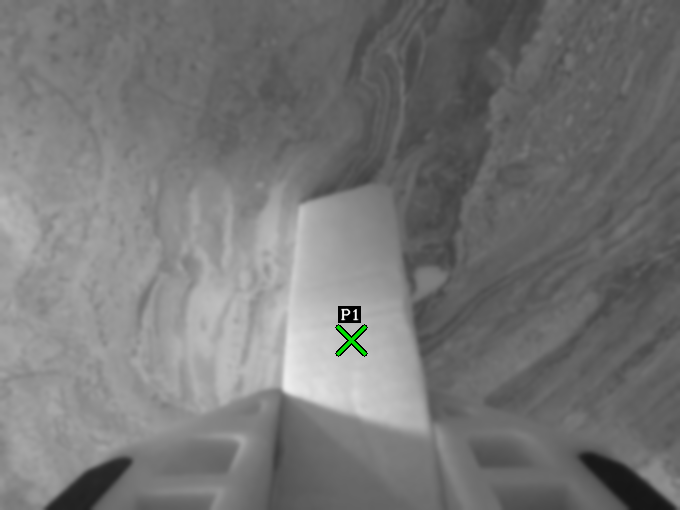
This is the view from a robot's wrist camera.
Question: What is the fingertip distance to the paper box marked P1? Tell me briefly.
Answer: The fingertips are 0.017 m from the paper box marked P1.

